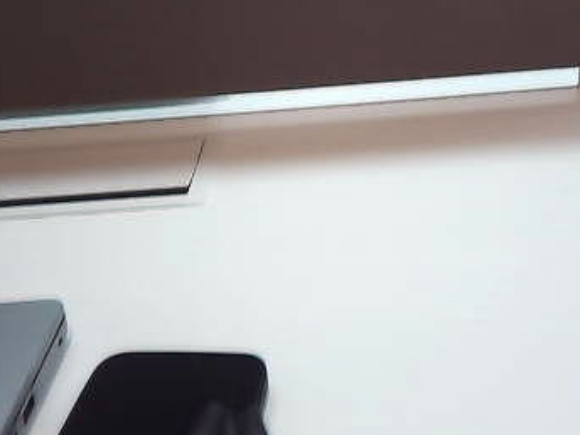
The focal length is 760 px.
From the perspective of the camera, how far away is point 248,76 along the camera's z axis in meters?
0.614

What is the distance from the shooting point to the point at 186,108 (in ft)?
2.181

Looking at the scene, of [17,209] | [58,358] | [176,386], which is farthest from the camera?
[17,209]

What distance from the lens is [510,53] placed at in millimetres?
597

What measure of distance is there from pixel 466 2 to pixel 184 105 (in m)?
0.255

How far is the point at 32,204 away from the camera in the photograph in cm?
54.6

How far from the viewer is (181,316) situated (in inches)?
16.06

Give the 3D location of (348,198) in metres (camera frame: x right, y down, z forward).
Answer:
(0.038, -0.013, 0.499)

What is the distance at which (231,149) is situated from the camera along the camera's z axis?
58.4 centimetres

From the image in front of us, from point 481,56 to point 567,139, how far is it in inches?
4.03

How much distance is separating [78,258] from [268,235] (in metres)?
0.114

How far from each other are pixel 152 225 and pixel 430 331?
20.1cm

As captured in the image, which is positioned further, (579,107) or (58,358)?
(579,107)

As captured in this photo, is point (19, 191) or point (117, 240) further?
point (19, 191)

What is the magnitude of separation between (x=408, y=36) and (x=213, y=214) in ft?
0.726

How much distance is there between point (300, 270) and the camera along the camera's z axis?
17.03 inches

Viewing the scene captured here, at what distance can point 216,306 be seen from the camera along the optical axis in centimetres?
41.2

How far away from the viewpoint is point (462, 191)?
1.618 feet

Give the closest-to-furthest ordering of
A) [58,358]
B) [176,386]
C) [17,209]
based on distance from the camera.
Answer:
[176,386]
[58,358]
[17,209]

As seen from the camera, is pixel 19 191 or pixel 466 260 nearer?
pixel 466 260

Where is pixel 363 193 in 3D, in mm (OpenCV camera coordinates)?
(48, -16, 504)

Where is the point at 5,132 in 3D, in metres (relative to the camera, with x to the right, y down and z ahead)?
(-0.243, -0.073, 0.660)

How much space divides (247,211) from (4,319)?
16.5 centimetres
